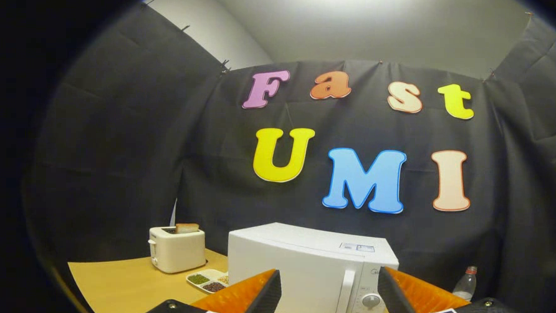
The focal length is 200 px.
Work out how far the cream toaster at (177, 249) is from the camera's viewpoint.
Roughly 56.3 centimetres.
Work out how far the white microwave at (306, 273) is from the camera's viewpoint.
Roughly 34.6 centimetres.
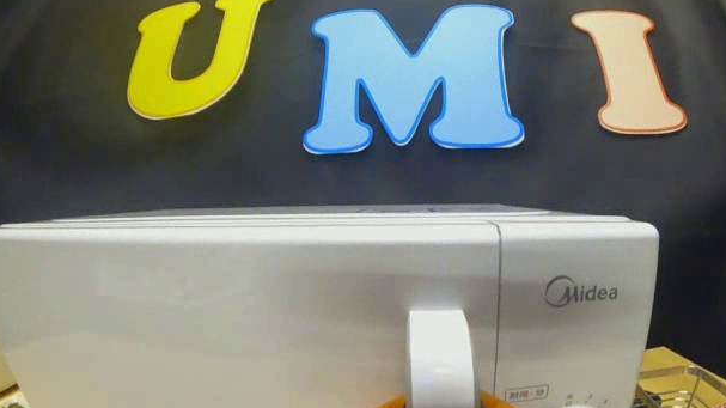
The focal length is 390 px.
Work out how far the white microwave at (242, 348) is from the camera's viewpoint.
Roughly 13.7 centimetres.
Work out how far pixel (139, 148) is from the camera's viewpoint.
Roughly 61.7 centimetres.
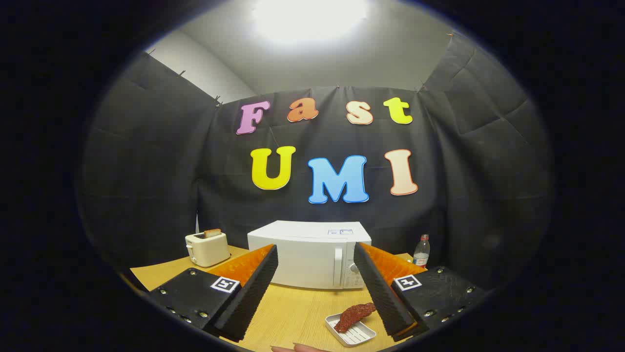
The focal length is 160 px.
Work out how far pixel (243, 94) is from the camera's viewpoint.
Roughly 186.5 centimetres.
Work out how far pixel (442, 245) is from the camera's viewpoint.
Roughly 61.6 centimetres.
